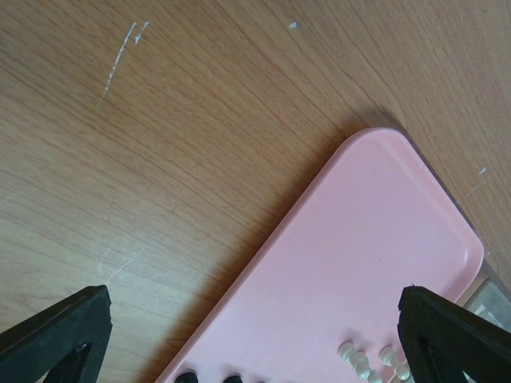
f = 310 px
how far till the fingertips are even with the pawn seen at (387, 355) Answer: I'd say 12.9 cm.
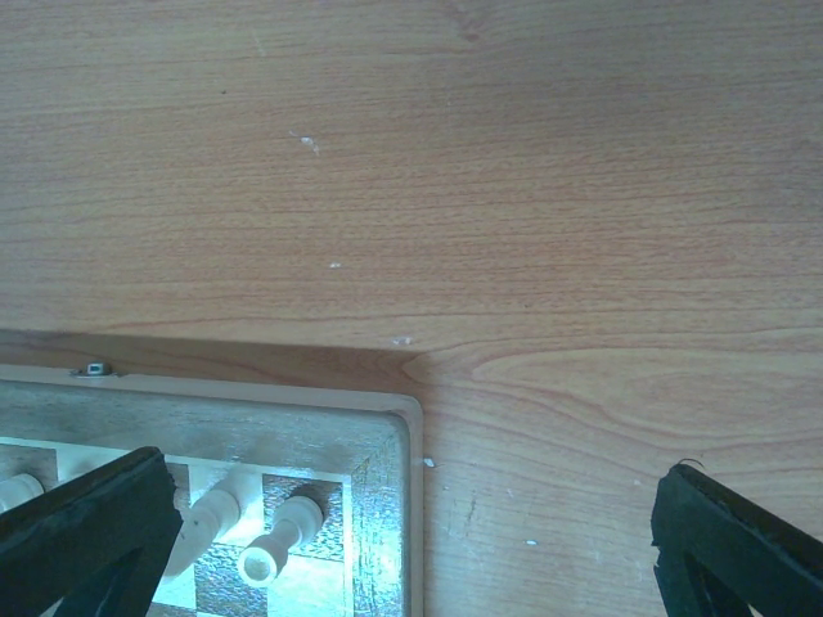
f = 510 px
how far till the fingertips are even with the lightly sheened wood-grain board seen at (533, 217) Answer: I'd say 9.9 cm.
